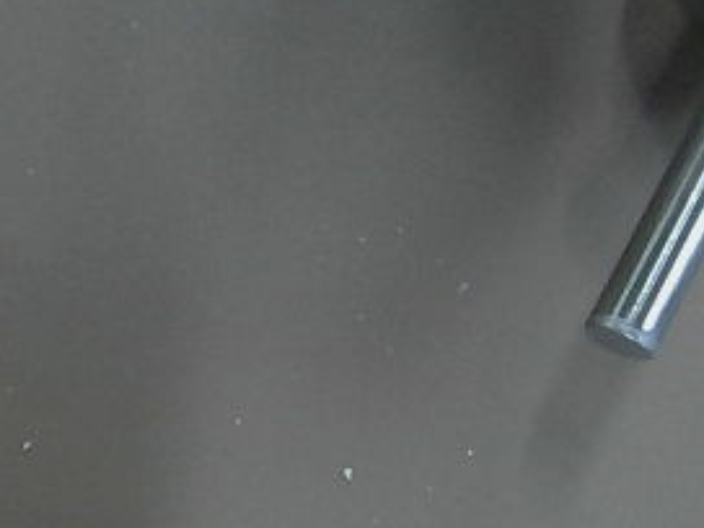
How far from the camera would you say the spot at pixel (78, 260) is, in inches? 14.1 in
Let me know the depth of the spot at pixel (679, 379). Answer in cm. 36.9 cm
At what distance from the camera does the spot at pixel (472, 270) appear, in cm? 36.7 cm
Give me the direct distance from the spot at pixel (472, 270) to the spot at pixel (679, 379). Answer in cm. 7.0 cm
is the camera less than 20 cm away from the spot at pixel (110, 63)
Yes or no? No
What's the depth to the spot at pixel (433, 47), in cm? 37.2 cm
